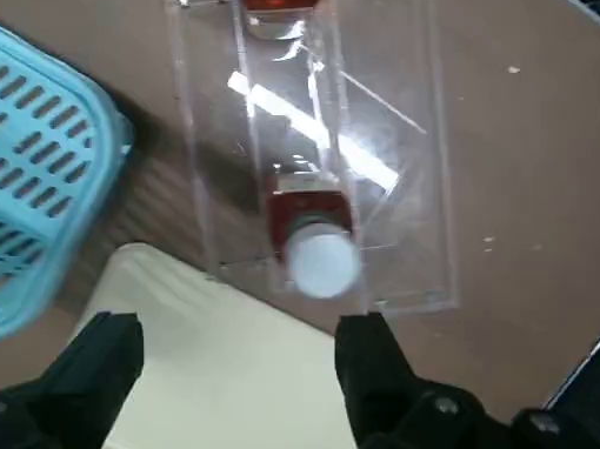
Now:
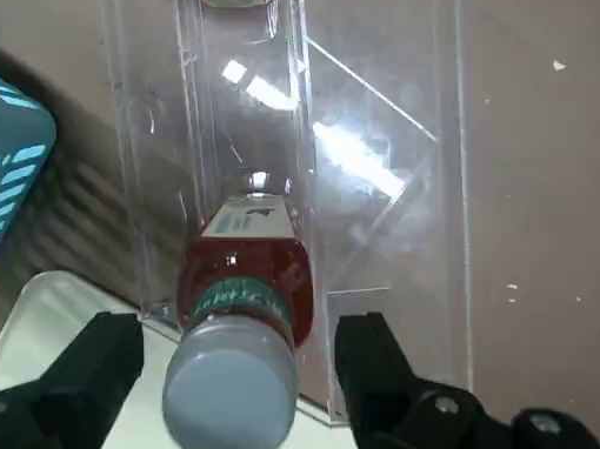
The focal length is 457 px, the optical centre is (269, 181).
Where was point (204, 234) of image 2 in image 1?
[275, 192]
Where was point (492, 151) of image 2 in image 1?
[468, 137]
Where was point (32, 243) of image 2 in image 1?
[114, 222]
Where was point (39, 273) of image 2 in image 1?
[122, 245]
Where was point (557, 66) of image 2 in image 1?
[512, 70]
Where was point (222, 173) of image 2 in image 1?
[264, 162]
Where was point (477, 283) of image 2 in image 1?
[461, 239]
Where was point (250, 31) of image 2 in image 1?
[282, 53]
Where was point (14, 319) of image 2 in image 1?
[104, 283]
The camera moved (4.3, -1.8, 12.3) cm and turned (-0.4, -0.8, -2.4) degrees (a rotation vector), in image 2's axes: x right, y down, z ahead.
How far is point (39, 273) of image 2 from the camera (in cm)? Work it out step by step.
In image 1: (122, 245)
Lens distortion: small
Without the rotation = (122, 245) rotated by (0.4, 0.8, 2.4) degrees = (127, 235)
Disparity in x = 127 - 39 = 88 px
Pixels from centre = 127 - 269 = -142 px
Depth = (focal length · move right - pixels from centre · move ahead) / disparity = (457 · 4.3 - (-142) · 12.3) / 88 = (1965.1 - (-1746.6)) / 88 = 3711.7 / 88 = 42.2 cm
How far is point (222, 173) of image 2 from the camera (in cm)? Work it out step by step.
In image 1: (264, 162)
Lens distortion: small
Without the rotation = (264, 162) rotated by (0.4, 0.8, 2.4) degrees = (271, 159)
Disparity in x = 271 - 222 = 49 px
Pixels from centre = 271 - 269 = 2 px
Depth = (focal length · move right - pixels from centre · move ahead) / disparity = (457 · 4.3 - 2 · 12.3) / 49 = (1965.1 - 24.6) / 49 = 1940.5 / 49 = 39.6 cm
